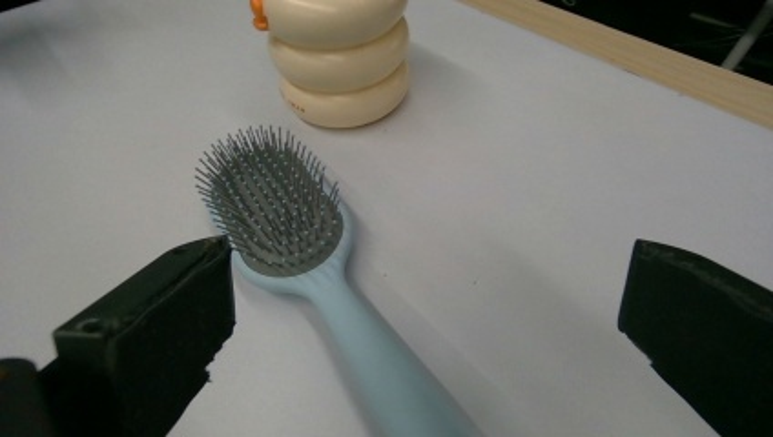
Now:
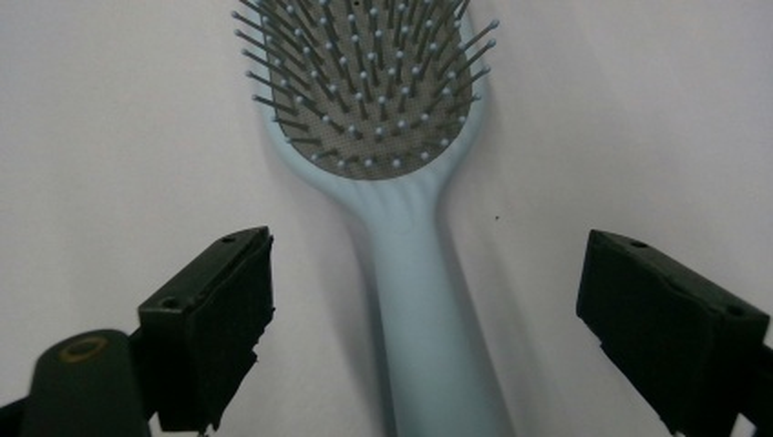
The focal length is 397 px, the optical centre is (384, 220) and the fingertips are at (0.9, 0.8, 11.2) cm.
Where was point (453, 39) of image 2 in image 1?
[319, 192]
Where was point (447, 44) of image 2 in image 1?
[317, 195]
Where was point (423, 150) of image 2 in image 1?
[325, 247]
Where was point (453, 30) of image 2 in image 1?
[318, 189]
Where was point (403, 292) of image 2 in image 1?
[342, 324]
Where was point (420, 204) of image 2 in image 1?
[334, 275]
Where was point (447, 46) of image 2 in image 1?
[317, 195]
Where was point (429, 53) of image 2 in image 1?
[309, 201]
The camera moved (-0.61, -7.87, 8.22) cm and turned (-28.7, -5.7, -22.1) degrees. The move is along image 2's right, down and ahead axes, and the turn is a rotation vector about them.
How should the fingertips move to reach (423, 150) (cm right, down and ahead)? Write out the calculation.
In image 1: (325, 247)
Lens distortion: small
Corrected for the turn = (325, 247) rotated by (28.7, 5.7, 22.1) degrees = (395, 23)
Shift in y = 23 - 150 = -127 px
Pixels from centre = 23 - 220 = -197 px
Depth = (focal length × move down - pixels from centre × move ahead) / shift = (397 × (-7.87) - (-197) × 8.22) / (-127) = (-3124.39 - (-1619.34)) / (-127) = -1505.05 / (-127) = 11.9 cm
Right of the camera = (x - centre x) × depth / focal length = (423 - 384) × 11.9 / 397 = 1.2 cm
Down from the camera = (y - centre y) × depth / focal length = (150 - 220) × 11.9 / 397 = -2.1 cm
From the fingertips = (right, down, depth) - fingertips = (1.2, -2.1, 11.9) - (0.9, 0.8, 11.2) = (0.3, -2.9, 0.7) cm
Between the fingers? no
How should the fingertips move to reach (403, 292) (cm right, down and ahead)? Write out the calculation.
In image 1: (342, 324)
Lens distortion: small
Corrected for the turn = (342, 324) rotated by (28.7, 5.7, 22.1) degrees = (384, 110)
Shift in y = 110 - 292 = -182 px
Pixels from centre = 110 - 220 = -110 px
Depth = (focal length × move down - pixels from centre × move ahead) / shift = (397 × (-7.87) - (-110) × 8.22) / (-182) = (-3124.39 - (-904.2)) / (-182) = -2220.19 / (-182) = 12.2 cm
Right of the camera = (x - centre x) × depth / focal length = (403 - 384) × 12.2 / 397 = 0.6 cm
Down from the camera = (y - centre y) × depth / focal length = (292 - 220) × 12.2 / 397 = 2.2 cm
From the fingertips = (right, down, depth) - fingertips = (0.6, 2.2, 12.2) - (0.9, 0.8, 11.2) = (-0.3, 1.4, 1.0) cm
Between the fingers? maybe
